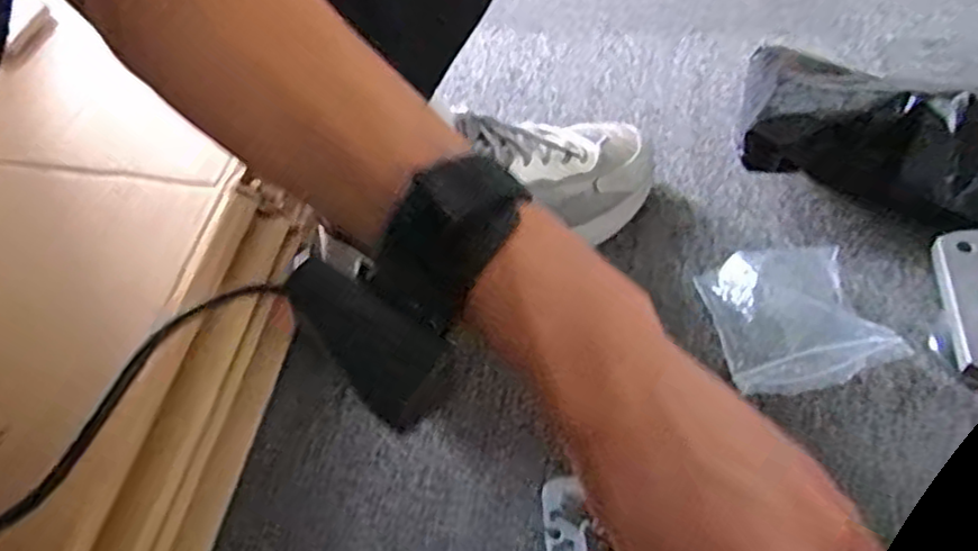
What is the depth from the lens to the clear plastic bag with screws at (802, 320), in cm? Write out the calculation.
Opposite edges: (739, 391), (894, 331)
Actual size parallel to the image plane ≈ 10.9 cm
Apparent size = √((894 − 739)² + (391 − 331)²) = 166 px
Focal length ≈ 740 px
Depth = focal length × actual size / apparent size = 740 × 10.9 / 166 = 48.6 cm
